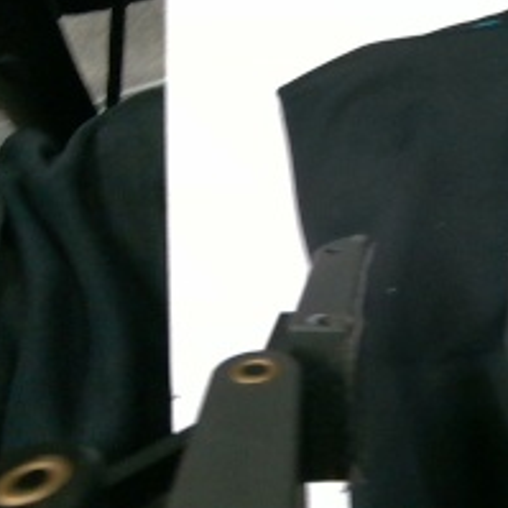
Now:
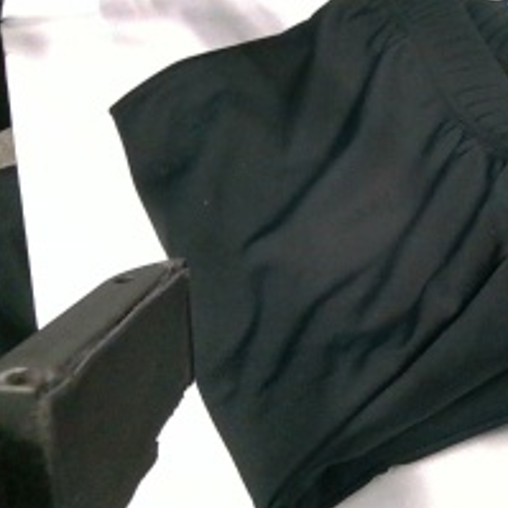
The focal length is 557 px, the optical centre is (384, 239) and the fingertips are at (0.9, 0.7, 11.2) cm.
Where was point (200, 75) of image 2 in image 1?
[395, 67]
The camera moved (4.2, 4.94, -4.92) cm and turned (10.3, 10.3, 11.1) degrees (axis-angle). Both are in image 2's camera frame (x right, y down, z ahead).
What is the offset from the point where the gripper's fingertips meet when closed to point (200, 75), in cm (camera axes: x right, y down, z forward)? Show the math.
Same point in image 1: (395, 67)
Lens distortion: small
Without the rotation = (395, 67) rotated by (-10.3, -10.3, -11.1) degrees = (273, 180)
Disparity in y = 180 - 75 = 105 px
Pixels from centre = 180 - 239 = -59 px
Depth = (focal length * move down - pixels from centre * move ahead) / disparity = (557 * 4.94 - (-59) * (-4.92)) / 105 = (2751.58 - 290.28) / 105 = 2461.3 / 105 = 23.4 cm
Right of the camera = (x - centre x) * depth / focal length = (200 - 384) * 23.4 / 557 = -7.7 cm
Down from the camera = (y - centre y) * depth / focal length = (75 - 239) * 23.4 / 557 = -6.9 cm
From the fingertips = (right, down, depth) - fingertips = (-7.7, -6.9, 23.4) - (0.9, 0.7, 11.2) = (-8.6, -7.6, 12.2) cm
Between the fingers? no
